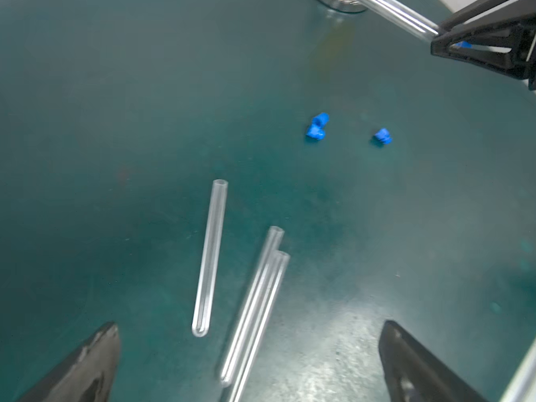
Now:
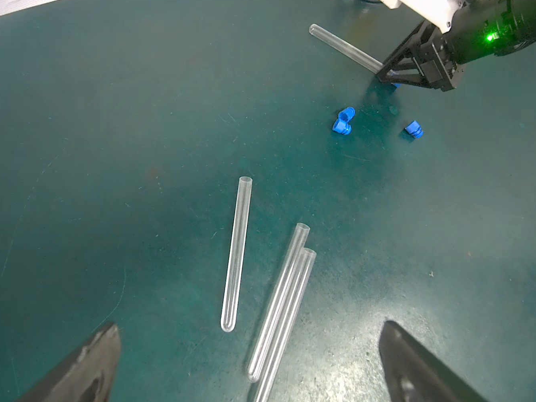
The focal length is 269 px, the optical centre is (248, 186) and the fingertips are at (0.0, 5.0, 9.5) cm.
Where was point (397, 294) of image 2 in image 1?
[365, 294]
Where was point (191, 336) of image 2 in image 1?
[162, 343]
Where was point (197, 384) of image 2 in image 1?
[167, 392]
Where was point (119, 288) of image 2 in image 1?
[86, 295]
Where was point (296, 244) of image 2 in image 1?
[270, 247]
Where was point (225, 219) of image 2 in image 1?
[199, 222]
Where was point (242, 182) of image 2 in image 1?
[217, 185]
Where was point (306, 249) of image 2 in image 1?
[280, 251]
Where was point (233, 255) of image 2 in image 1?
[206, 258]
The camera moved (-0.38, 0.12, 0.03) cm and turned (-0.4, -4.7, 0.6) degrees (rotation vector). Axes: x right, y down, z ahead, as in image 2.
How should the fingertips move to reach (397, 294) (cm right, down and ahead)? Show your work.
Match in image 1: (365, 294)
Lens distortion: small
With the camera's turn undone = (365, 294) rotated by (0.4, 4.7, -0.6) degrees = (393, 295)
Disparity in x = 393 − 397 = -4 px, too small to triangulate
Depth by eye ≈ 29.6 cm
Right of the camera ≈ 16.4 cm
Down from the camera ≈ 11.1 cm
Offset = (right, down, depth) − fingertips = (16.4, 11.1, 29.6) − (0.0, 5.0, 9.5) = (16.4, 6.1, 20.1) cm
Between the fingers? no
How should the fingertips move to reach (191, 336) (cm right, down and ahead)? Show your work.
Match in image 1: (162, 343)
Lens distortion: small
With the camera's turn undone = (162, 343) rotated by (0.4, 4.7, -0.6) degrees = (188, 338)
Disparity in x = 188 − 191 = -3 px, too small to triangulate
Depth by eye ≈ 25.9 cm
Right of the camera ≈ -5.5 cm
Down from the camera ≈ 13.5 cm
Offset = (right, down, depth) − fingertips = (-5.5, 13.5, 25.9) − (0.0, 5.0, 9.5) = (-5.5, 8.5, 16.4) cm
Between the fingers? no
